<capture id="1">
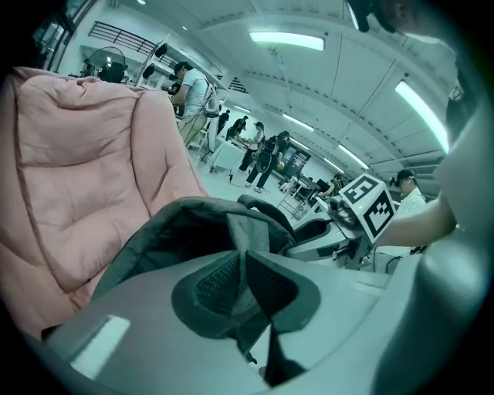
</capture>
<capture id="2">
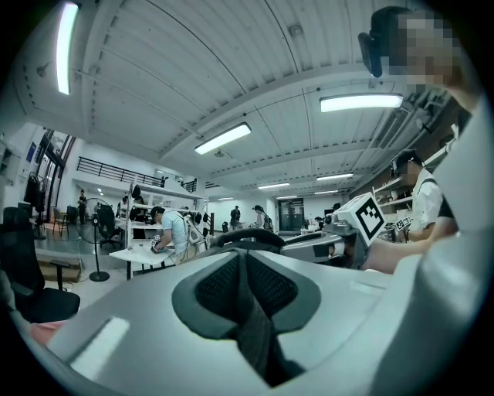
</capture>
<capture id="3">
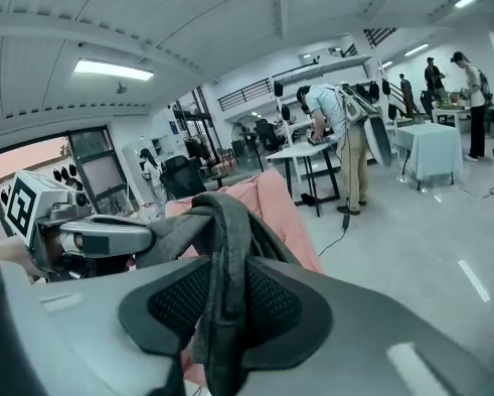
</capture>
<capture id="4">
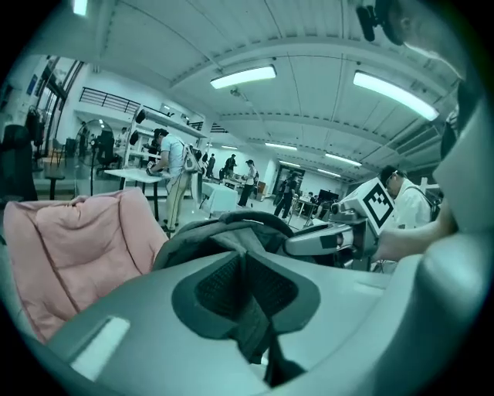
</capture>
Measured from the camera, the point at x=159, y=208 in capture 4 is 206 centimetres away.
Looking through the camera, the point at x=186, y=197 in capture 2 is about 320 centimetres away.
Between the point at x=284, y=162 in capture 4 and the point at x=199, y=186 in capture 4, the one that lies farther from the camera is the point at x=284, y=162 in capture 4.
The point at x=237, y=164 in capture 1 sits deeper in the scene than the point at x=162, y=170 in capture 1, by 221 centimetres.
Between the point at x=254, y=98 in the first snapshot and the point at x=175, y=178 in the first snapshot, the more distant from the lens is the point at x=254, y=98 in the first snapshot.
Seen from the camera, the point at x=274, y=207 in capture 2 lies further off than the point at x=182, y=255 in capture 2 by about 372 centimetres.
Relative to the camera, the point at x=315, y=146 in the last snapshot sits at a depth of 373 centimetres.
